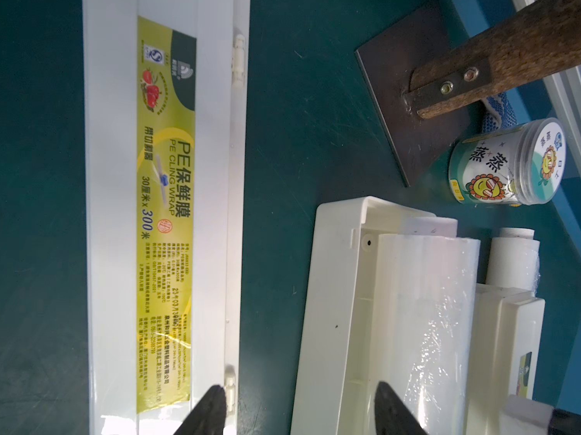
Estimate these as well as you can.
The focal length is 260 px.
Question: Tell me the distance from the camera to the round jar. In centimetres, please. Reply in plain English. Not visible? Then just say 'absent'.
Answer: The camera's distance to the round jar comes out to 27.0 centimetres.

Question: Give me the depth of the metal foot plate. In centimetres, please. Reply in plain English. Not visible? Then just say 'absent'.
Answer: The metal foot plate sits 27.6 centimetres from the camera.

